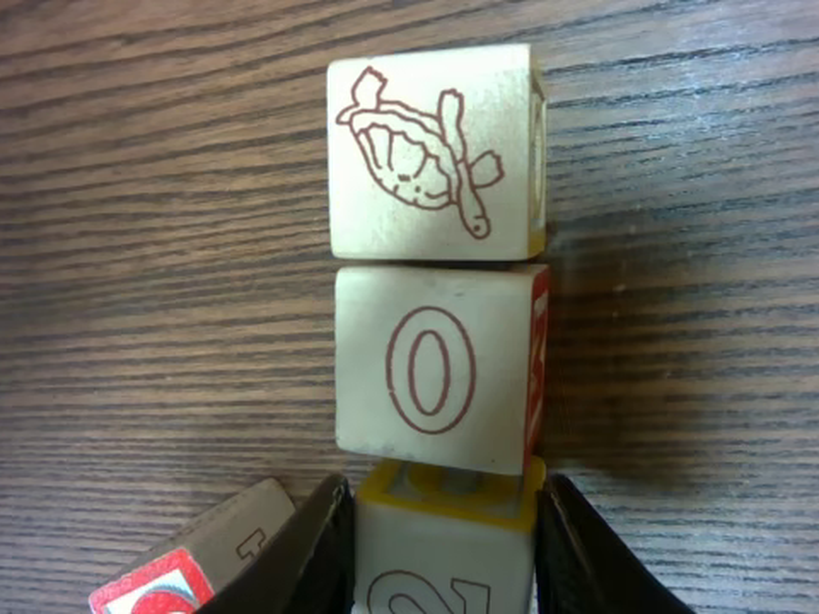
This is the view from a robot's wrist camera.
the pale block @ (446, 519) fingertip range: 0.4 in
